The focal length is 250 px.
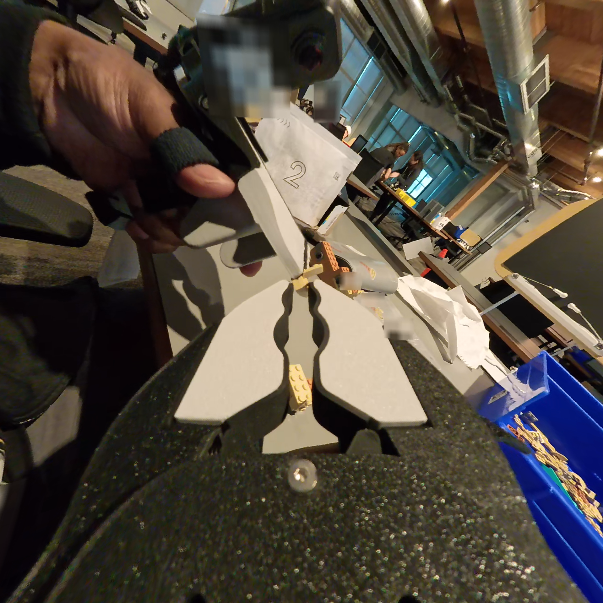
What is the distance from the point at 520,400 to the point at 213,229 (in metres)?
0.334

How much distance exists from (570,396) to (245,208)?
0.589 metres

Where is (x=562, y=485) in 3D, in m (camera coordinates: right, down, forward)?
(0.345, 0.242, 0.334)

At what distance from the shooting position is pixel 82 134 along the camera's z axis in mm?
142

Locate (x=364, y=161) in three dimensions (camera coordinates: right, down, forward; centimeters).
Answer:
(81.9, -181.6, 329.1)

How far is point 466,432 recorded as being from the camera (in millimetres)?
62

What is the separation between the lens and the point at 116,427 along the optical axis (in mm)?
61

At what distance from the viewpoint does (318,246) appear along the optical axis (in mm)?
368

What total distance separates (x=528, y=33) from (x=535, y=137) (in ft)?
7.728

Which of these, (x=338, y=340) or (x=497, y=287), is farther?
(x=497, y=287)

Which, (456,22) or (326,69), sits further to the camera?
(456,22)

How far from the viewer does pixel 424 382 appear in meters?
0.074

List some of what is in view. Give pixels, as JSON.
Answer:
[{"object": "blue bin", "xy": [554, 473]}, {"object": "brown Lego build", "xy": [328, 261]}]

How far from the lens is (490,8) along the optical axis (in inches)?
101.04

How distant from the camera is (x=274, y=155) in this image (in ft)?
1.362

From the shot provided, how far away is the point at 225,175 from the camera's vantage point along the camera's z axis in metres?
0.128

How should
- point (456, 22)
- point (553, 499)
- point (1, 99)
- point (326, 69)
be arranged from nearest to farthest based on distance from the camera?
point (1, 99), point (326, 69), point (553, 499), point (456, 22)

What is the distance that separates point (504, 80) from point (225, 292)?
16.836 ft
